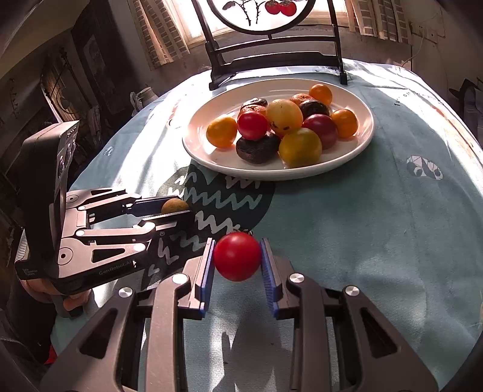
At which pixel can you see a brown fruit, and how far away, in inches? (x=174, y=206), 7in
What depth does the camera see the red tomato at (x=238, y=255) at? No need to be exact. approx. 4in
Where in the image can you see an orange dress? no orange dress visible
